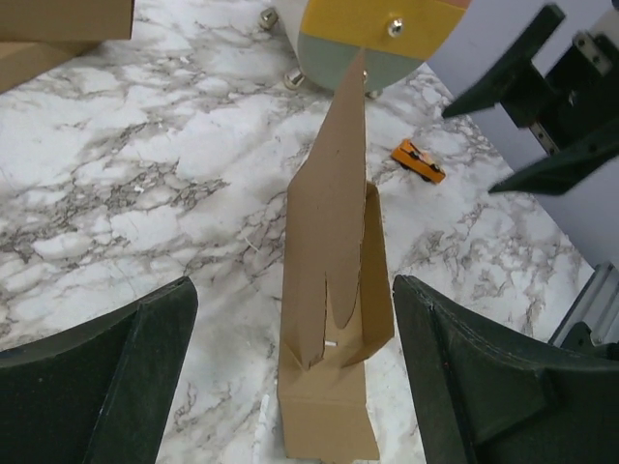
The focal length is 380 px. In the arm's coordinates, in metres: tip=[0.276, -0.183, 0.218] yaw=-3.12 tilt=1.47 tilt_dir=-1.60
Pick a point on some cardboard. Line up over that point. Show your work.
Cardboard: pixel (336, 299)
Where the gripper would land: (196, 388)
Gap right in the picture: about 0.053 m
Gap up in the picture: about 0.028 m
Picture right, in the arm's axes = (cos(yaw), sin(yaw)) = (cos(-3.12), sin(-3.12)) = (-1.000, -0.022)
Picture up, in the arm's axes = (-sin(yaw), cos(yaw)) = (0.022, -1.000)
Move = gap right * picture right + gap up * picture up = 0.053 * (-1.000, -0.022) + 0.028 * (0.022, -1.000) = (-0.052, -0.029) m
New position = tip + move = (0.276, -0.183) + (-0.052, -0.029) = (0.224, -0.212) m
Distance to move = sqrt((-0.052)^2 + (-0.029)^2) = 0.060 m
Already lined up (within 0.02 m)? 0.060 >= 0.02, so no
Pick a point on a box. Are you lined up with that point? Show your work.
Box: pixel (24, 60)
Where the gripper would land: (196, 388)
Gap right in the picture: about -0.204 m
Gap up in the picture: about 0.263 m
Picture right, in the arm's axes = (cos(yaw), sin(yaw)) = (cos(-3.12), sin(-3.12)) = (-1.000, -0.022)
Picture up, in the arm's axes = (-sin(yaw), cos(yaw)) = (0.022, -1.000)
Move = gap right * picture right + gap up * picture up = -0.204 * (-1.000, -0.022) + 0.263 * (0.022, -1.000) = (0.210, -0.259) m
New position = tip + move = (0.276, -0.183) + (0.210, -0.259) = (0.486, -0.442) m
Distance to move = sqrt(0.210^2 + (-0.259)^2) = 0.333 m
Lined up (within 0.02 m)? 0.333 >= 0.02, so no
